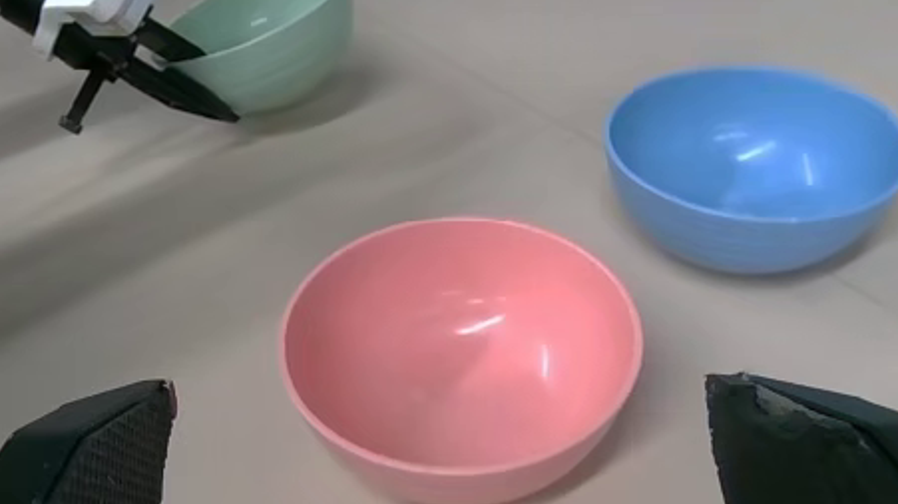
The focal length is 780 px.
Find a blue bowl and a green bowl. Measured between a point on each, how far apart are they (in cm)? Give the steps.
Blue bowl: pixel (747, 168), depth ≈ 39.5 cm
Green bowl: pixel (255, 52), depth ≈ 45.3 cm
Difference in the image plane ≈ 27.0 cm
Depth difference = 45.3 - 39.5 = 5.8 cm
Straight-line distance = sqrt(difference in the image plane^2 + depth difference^2) = sqrt(27.0^2 + 5.8^2) = 27.6 cm
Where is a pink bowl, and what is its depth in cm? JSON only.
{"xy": [460, 355], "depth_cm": 33.9}
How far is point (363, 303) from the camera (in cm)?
32.2
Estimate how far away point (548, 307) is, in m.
0.33
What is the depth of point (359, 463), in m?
0.26
